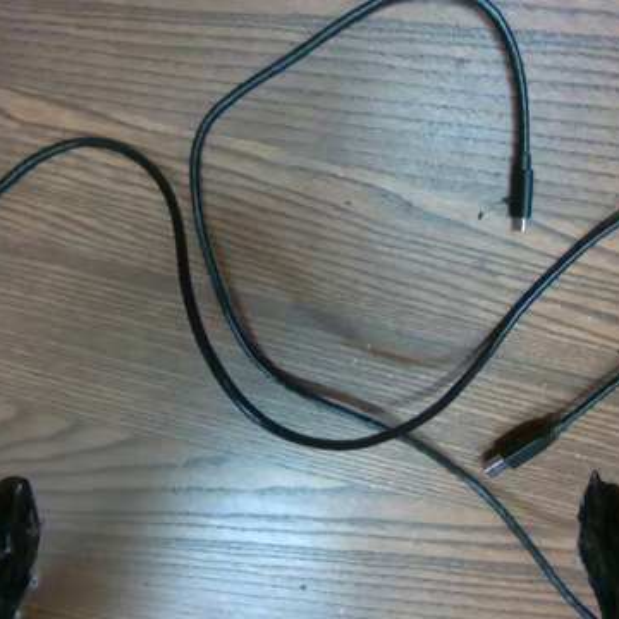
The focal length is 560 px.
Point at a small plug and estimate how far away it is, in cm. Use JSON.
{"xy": [532, 435], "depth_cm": 29.5}
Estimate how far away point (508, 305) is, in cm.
28.3
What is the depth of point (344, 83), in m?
0.26
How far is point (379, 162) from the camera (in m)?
0.27
